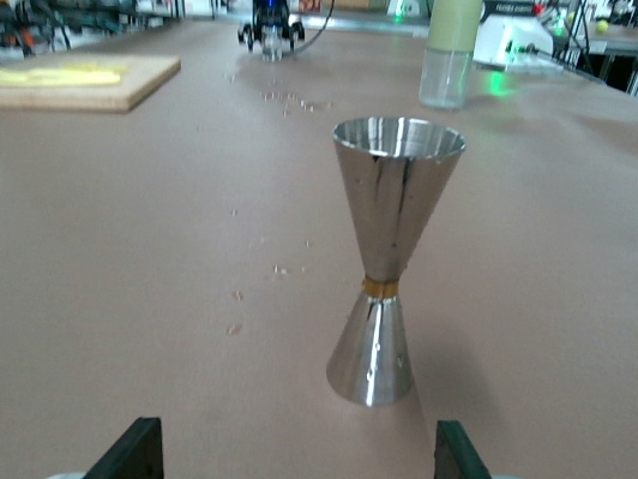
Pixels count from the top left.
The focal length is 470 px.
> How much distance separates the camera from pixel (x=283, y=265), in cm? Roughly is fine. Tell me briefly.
Measured from the camera, pixel (x=283, y=265) is 30 centimeters away.
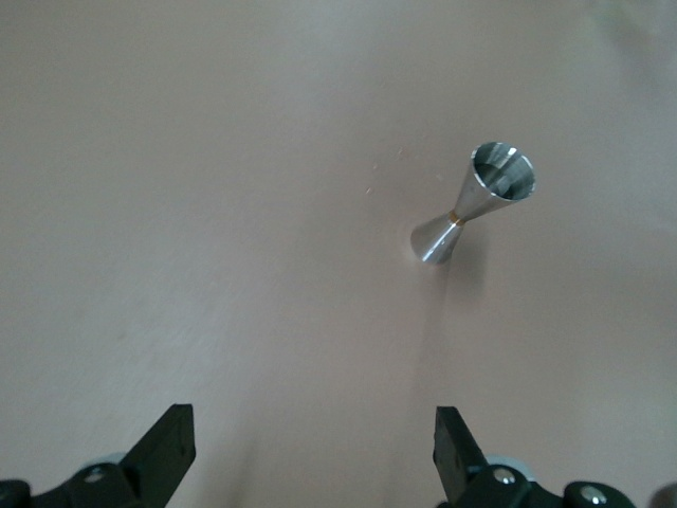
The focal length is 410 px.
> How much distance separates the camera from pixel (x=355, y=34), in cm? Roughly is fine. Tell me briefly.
Measured from the camera, pixel (x=355, y=34) is 46 centimeters away.
